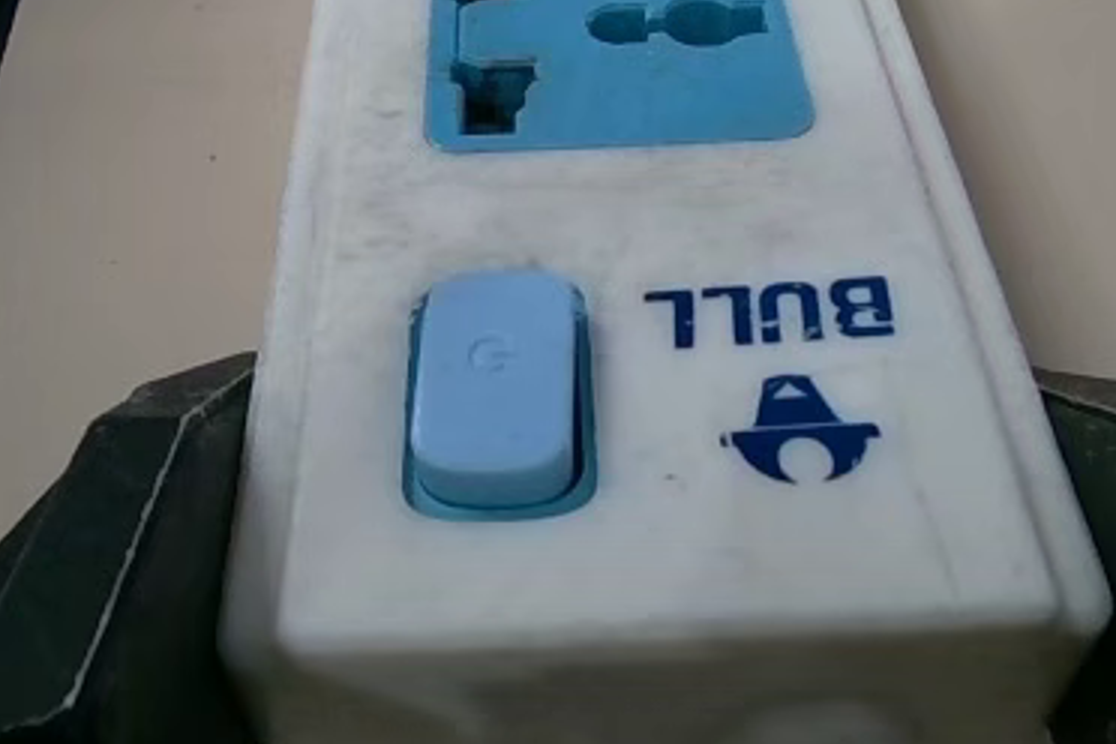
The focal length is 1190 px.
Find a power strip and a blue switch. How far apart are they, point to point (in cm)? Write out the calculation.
Power strip: at (655, 493), depth ≈ 7.5 cm
Blue switch: at (502, 334), depth ≈ 8.0 cm
Offset in the image plane ≈ 1.4 cm
Depth offset = 8.0 − 7.5 = 0.5 cm
Distance = √(offset in the image plane² + depth offset²) = √(1.4² + 0.5²) = 1.5 cm
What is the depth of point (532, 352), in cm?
7.9
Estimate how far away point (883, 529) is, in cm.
7.2
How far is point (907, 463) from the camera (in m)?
0.075
